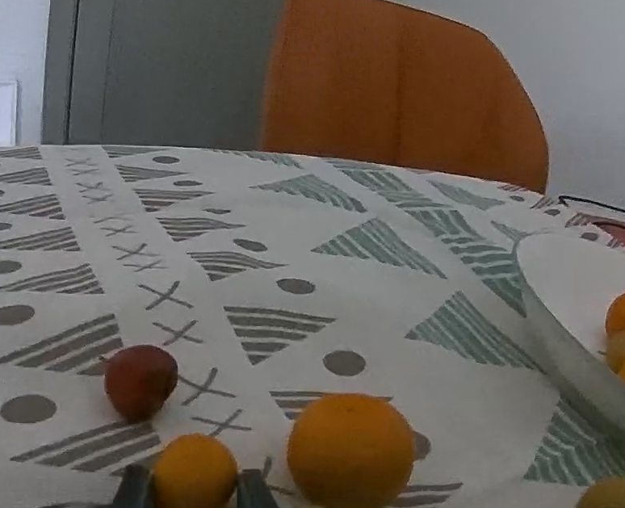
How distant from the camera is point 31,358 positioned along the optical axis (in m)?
0.19

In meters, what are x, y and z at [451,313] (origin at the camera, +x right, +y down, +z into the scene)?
(0.072, 0.029, 0.304)

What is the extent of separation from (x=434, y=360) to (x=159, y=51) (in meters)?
1.49

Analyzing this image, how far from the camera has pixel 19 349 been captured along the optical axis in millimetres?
195

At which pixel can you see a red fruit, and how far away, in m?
(141, 382), 0.181 m

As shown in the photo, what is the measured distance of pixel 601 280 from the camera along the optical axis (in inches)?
13.97

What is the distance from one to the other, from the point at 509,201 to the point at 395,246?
9.07 inches

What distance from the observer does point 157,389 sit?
0.603 feet

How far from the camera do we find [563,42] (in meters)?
1.11

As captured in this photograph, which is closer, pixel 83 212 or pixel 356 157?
pixel 83 212

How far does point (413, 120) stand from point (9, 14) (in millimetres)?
1099

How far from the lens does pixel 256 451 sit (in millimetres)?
186

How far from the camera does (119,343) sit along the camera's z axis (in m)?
0.21

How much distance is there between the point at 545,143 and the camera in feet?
2.83

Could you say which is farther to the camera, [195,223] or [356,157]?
[356,157]

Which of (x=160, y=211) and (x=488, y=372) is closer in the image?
(x=488, y=372)

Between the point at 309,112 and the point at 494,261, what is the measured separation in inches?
14.48

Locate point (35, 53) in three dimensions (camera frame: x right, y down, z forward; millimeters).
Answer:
(-692, -548, 1392)
